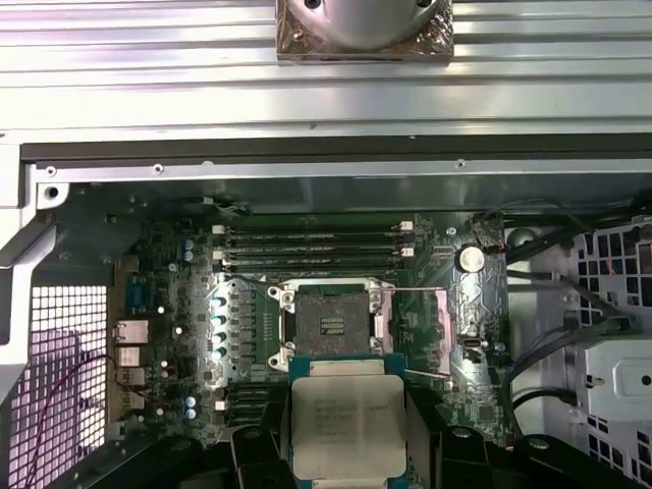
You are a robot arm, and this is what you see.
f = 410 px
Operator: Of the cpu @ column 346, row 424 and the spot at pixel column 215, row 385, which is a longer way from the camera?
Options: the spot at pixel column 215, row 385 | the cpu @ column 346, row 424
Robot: the spot at pixel column 215, row 385
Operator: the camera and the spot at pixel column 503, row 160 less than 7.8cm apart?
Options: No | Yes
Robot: No
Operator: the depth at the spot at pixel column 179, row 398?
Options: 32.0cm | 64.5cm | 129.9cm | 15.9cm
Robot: 32.0cm
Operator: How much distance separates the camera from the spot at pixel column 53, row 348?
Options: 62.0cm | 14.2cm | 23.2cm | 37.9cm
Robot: 23.2cm
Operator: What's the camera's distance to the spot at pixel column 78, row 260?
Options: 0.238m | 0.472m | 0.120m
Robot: 0.238m
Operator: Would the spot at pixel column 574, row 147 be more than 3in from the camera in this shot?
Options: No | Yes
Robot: Yes
